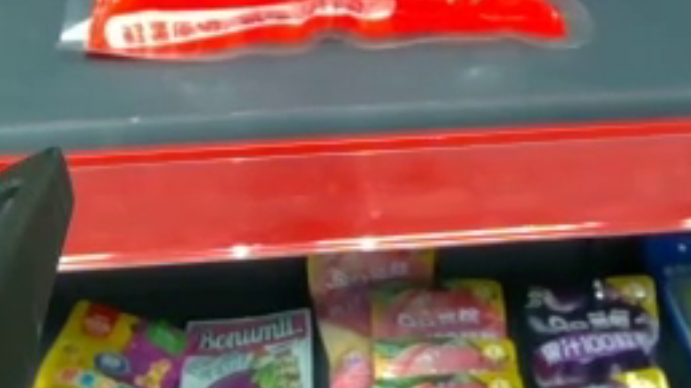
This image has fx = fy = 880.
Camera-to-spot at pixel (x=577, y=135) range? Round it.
12in
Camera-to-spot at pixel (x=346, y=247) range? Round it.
12in
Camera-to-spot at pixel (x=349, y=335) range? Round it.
29in
